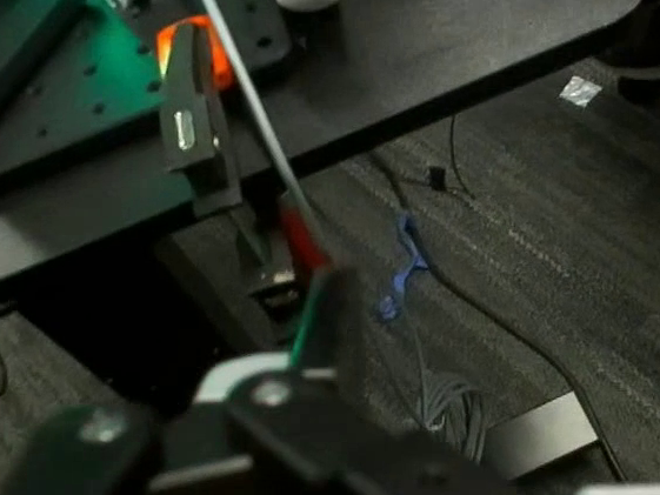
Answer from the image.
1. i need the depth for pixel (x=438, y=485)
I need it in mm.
87 mm
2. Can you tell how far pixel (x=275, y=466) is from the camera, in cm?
11 cm
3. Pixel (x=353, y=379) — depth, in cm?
13 cm
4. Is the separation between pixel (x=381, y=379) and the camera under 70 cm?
no
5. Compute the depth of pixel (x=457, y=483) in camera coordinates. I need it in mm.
86 mm
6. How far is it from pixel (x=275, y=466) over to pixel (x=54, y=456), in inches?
1 in
